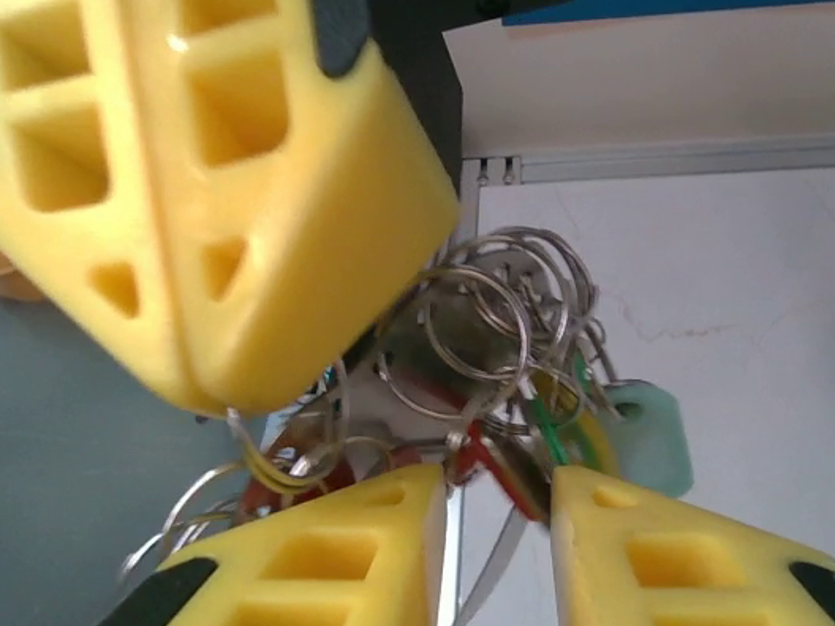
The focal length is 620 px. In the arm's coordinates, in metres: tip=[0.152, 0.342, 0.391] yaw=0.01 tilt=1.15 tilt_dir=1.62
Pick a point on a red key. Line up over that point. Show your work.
Red key: pixel (510, 467)
Going straight down, the gripper lands at: (503, 515)
Error right in the image ≈ 0.001 m
Error up in the image ≈ 0.007 m
Image right, in the arm's axes = (cos(yaw), sin(yaw)) = (cos(0.01), sin(0.01)) = (1.000, 0.010)
Image up, in the arm's axes = (-sin(yaw), cos(yaw)) = (-0.010, 1.000)
Move = error right × image right + error up × image up = 0.001 × (1.000, 0.010) + 0.007 × (-0.010, 1.000) = (0.001, 0.007) m
New position = tip + move = (0.152, 0.342) + (0.001, 0.007) = (0.153, 0.349) m
Distance to move = √(0.001² + 0.007²) = 0.007 m
Lined up already (within 0.02 m)? 0.007 < 0.02, so yes
